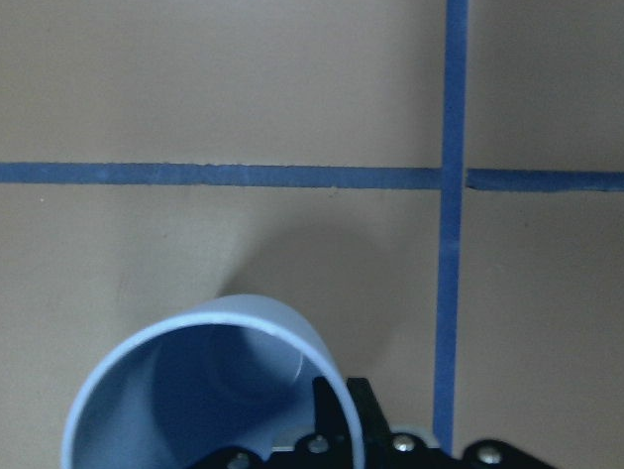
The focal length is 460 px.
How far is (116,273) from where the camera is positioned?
219 mm

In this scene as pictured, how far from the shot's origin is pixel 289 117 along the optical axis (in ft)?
0.694

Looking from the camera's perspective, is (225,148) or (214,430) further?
(225,148)

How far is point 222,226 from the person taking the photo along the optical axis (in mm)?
216

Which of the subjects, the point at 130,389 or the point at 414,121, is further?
the point at 414,121

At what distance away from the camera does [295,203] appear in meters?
0.214

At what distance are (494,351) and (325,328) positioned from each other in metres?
0.081

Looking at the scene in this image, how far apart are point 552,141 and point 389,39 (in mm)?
88

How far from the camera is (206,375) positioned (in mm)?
212

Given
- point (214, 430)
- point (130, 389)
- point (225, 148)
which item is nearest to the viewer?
point (130, 389)

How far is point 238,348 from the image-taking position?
0.215 m

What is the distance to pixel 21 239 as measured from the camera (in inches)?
8.62

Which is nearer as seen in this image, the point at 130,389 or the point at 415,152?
the point at 130,389

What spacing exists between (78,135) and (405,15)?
16.1 cm

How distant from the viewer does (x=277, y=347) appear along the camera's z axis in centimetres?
21.6

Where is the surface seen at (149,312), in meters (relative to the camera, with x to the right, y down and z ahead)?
(-0.078, 0.037, 0.220)

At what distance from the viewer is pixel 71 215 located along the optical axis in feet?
0.713

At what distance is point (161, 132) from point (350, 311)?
0.122m

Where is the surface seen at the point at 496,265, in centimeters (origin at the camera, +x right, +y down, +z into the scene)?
(8.6, 1.4, 21.3)

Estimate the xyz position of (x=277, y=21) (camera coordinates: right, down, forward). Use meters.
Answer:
(-0.016, -0.097, 0.209)

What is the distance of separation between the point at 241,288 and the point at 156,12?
0.436ft

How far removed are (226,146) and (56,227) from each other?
0.090 m

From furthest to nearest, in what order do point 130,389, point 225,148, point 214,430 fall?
point 225,148, point 214,430, point 130,389
